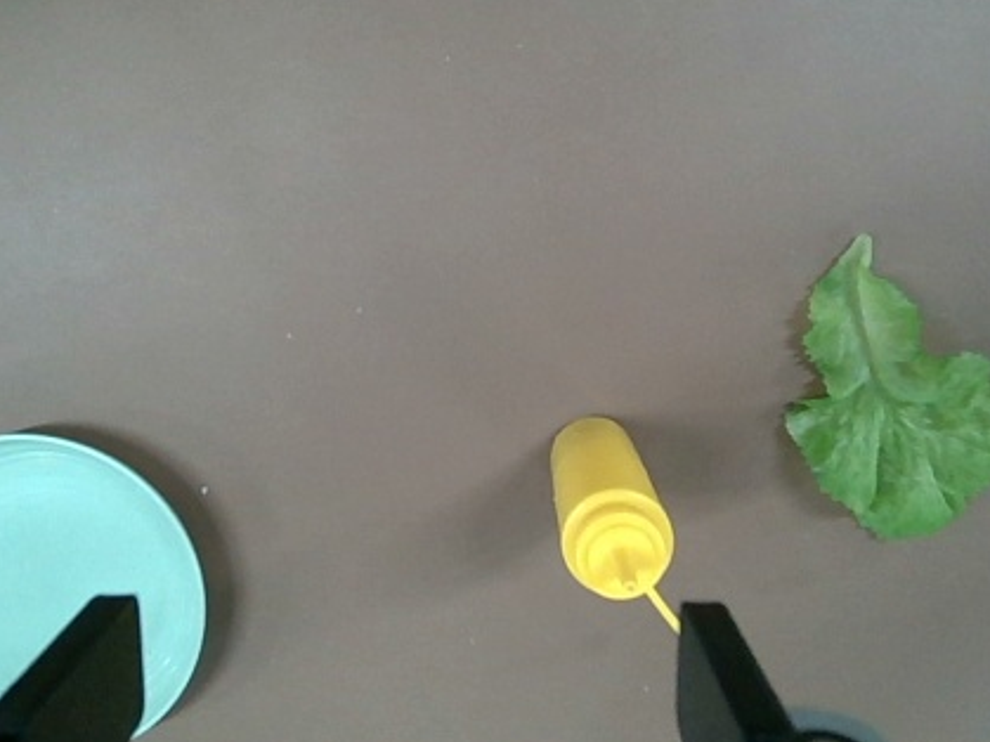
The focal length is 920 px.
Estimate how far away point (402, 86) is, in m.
0.503
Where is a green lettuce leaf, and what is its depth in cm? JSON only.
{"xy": [910, 433], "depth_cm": 50.8}
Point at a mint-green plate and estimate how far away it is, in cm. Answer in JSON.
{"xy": [12, 528], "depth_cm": 53.3}
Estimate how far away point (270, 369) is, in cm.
52.5
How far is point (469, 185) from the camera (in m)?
0.508
